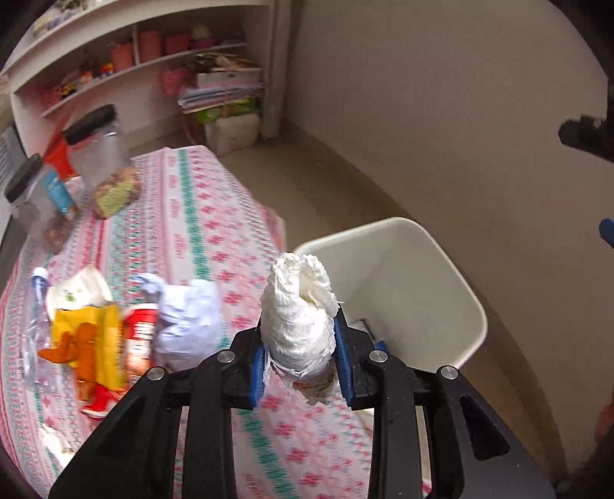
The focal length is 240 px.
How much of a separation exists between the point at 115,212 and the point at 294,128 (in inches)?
32.13

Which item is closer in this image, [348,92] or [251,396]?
[251,396]

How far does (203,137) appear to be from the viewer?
0.841m

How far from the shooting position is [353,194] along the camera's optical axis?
0.780m

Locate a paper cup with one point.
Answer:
[78,288]

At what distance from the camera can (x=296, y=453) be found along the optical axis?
6.02 inches

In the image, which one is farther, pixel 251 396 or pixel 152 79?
pixel 152 79

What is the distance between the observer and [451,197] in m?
0.483

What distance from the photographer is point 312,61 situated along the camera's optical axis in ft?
2.154

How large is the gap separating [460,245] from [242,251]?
1.716 feet

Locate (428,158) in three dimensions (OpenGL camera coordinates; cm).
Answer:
(31.6, 23.8, -49.6)

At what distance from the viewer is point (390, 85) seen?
480 millimetres

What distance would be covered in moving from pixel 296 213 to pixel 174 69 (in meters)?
0.876

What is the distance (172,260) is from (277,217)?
0.694 ft

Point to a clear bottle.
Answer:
(37, 314)

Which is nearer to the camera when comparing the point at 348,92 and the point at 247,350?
the point at 247,350

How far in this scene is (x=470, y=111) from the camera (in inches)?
13.47

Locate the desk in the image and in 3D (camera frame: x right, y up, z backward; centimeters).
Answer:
[200,230], at (-13.5, 3.2, -29.1)

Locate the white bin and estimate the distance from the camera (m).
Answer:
[453, 284], 0.292 m

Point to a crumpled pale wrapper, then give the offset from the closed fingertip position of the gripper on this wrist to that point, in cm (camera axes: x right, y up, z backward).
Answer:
(188, 318), offset (-8.6, -1.4, -2.8)

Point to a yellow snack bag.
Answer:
(89,338)

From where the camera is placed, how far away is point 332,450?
0.156m

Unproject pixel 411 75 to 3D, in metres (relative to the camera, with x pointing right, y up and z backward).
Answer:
(0.271, 0.444, -0.414)
